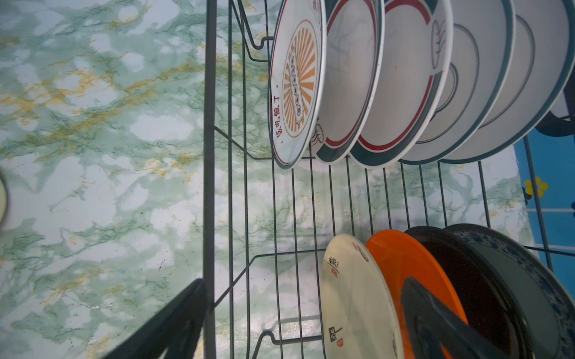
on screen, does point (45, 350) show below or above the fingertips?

Below

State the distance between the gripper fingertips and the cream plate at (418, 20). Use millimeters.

183 millimetres

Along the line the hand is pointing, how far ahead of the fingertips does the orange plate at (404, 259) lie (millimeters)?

87 millimetres

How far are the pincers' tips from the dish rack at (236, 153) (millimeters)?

233 millimetres

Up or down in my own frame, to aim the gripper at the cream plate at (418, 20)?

Up

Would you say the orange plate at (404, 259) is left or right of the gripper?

Right

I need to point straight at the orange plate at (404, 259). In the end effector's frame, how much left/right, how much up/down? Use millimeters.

Right by 107 millimetres, down by 77 millimetres

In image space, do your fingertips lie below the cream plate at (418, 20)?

Yes

